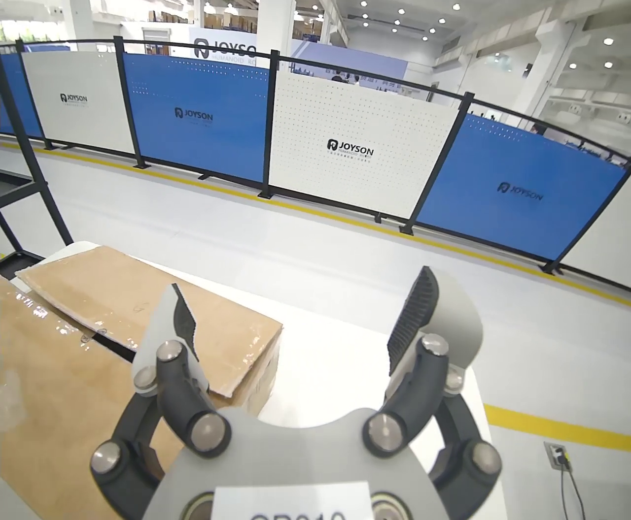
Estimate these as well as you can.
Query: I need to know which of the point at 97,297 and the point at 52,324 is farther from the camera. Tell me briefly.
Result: It's the point at 97,297.
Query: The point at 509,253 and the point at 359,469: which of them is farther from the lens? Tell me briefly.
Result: The point at 509,253, by depth.
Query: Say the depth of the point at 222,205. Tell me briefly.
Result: Looks like 6.8 feet.
